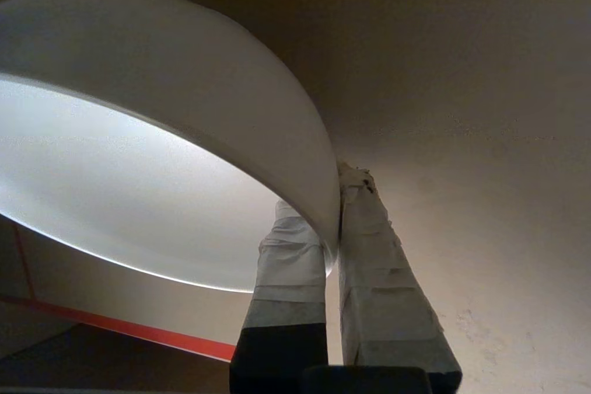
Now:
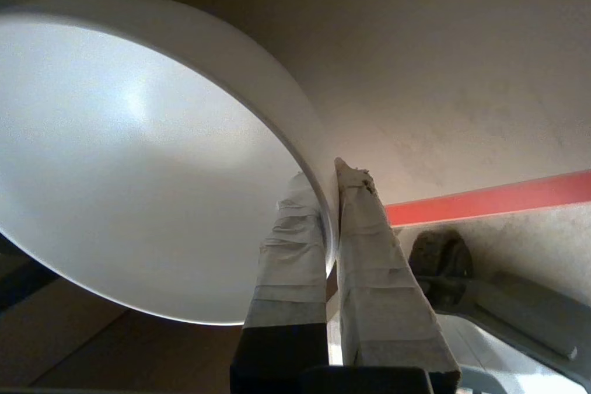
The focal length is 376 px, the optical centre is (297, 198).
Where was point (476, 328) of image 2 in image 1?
out of view
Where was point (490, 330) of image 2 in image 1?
out of view
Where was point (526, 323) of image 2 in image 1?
out of view
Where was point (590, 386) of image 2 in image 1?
out of view
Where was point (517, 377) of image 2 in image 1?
out of view
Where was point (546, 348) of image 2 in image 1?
out of view
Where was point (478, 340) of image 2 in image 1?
out of view
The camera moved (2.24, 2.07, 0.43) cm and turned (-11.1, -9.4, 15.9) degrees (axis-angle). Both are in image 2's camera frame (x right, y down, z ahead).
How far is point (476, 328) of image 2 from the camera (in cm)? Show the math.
In image 1: out of view, so can't triangulate
Estimated depth ≈ 48.9 cm
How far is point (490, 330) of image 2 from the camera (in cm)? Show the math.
In image 1: out of view, so can't triangulate
Estimated depth ≈ 47.7 cm
